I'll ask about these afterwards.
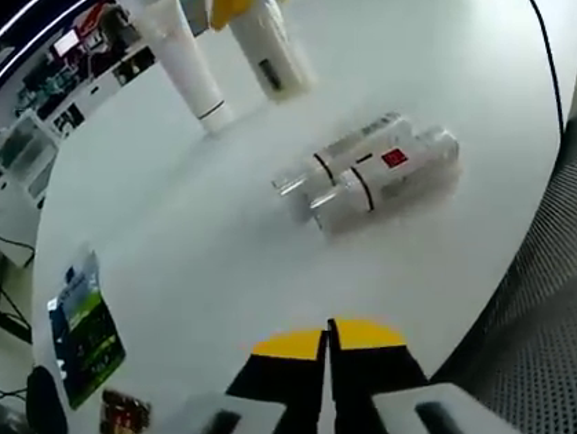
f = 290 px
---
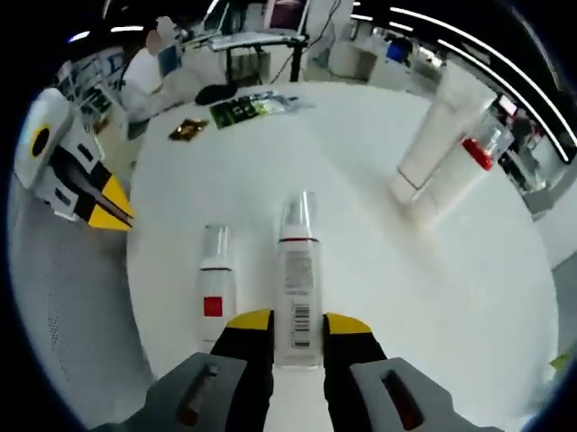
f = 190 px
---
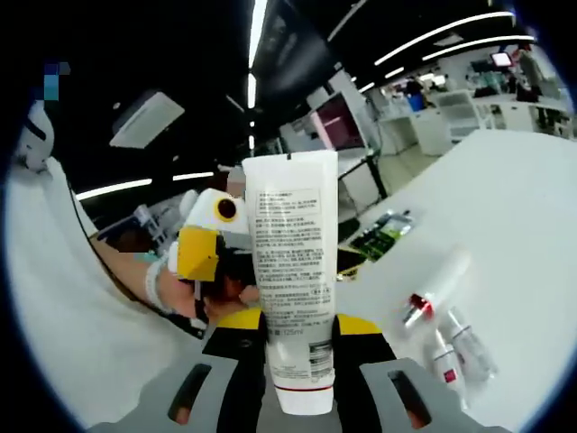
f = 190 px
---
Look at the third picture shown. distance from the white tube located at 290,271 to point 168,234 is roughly 456.7 centimetres
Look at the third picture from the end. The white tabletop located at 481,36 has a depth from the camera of 30.9 centimetres.
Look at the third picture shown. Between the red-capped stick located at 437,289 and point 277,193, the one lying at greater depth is the red-capped stick located at 437,289.
